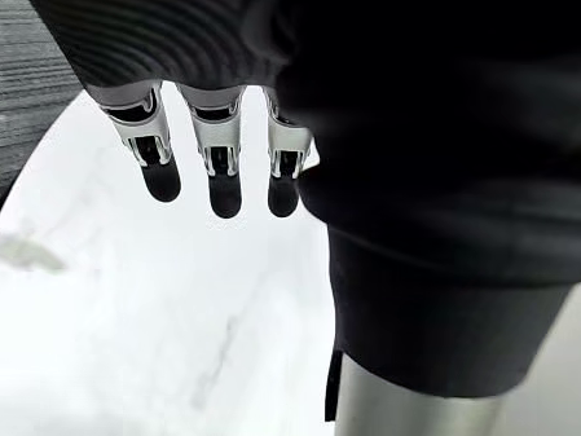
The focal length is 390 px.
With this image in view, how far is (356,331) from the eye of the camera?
6.8 cm

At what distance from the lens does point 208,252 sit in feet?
1.08

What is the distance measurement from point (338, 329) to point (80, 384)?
9.32 inches

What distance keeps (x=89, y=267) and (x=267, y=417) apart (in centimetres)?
20.1

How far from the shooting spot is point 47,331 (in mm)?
236

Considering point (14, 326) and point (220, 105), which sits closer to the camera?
point (220, 105)

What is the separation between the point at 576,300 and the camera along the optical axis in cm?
68.6

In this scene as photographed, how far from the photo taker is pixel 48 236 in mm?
249

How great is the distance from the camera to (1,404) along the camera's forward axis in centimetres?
21.3

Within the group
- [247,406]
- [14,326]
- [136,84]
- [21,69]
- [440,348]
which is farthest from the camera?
[21,69]

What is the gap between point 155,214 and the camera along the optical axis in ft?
0.99

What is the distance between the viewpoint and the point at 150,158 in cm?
15.7

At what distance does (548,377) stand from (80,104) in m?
0.92

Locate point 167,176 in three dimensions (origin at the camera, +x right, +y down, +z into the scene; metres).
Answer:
(-0.051, -0.017, 0.168)

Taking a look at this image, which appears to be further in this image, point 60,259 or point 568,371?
point 568,371

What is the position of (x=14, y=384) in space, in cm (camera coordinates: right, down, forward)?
(-15.8, 9.6, 21.9)

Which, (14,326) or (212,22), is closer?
(212,22)

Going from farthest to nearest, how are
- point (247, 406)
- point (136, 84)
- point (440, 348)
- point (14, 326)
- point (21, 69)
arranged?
point (21, 69) > point (247, 406) > point (14, 326) > point (136, 84) > point (440, 348)

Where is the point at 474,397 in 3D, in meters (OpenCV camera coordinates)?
(0.031, 0.030, 0.062)

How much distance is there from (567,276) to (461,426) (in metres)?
0.03

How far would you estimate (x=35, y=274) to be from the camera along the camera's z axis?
0.785ft

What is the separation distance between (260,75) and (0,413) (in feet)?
0.80

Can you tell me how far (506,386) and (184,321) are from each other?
273 millimetres
